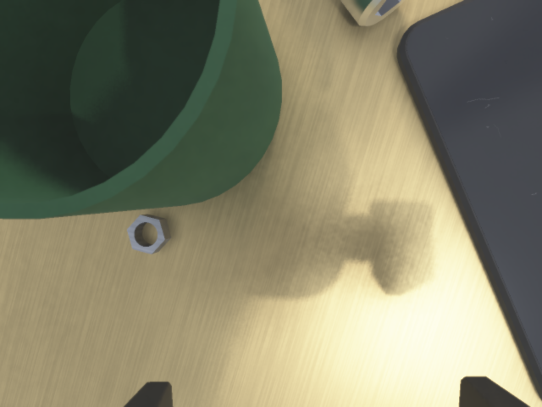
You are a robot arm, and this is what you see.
depth of the mug at (125,97)
A) 75 mm
B) 38 mm
C) 150 mm
D) 301 mm
C) 150 mm
In the actual world, the nut at (138,233) is how far from the mug at (125,97)?
A) 75 mm
B) 50 mm
B) 50 mm
Please tell me the depth of the nut at (138,233) as seen from the camera.
A) 100 mm
B) 152 mm
B) 152 mm
distance from camera to the point at (304,310)?
A) 148 mm
B) 298 mm
A) 148 mm
In three-dimensional space, how far apart are the point at (502,316) and the point at (52,251)?
A) 609 mm
B) 319 mm
C) 87 mm
D) 167 mm
D) 167 mm
The point at (536,126) to the point at (255,310), how far?
A) 112 mm
B) 243 mm
C) 52 mm
A) 112 mm
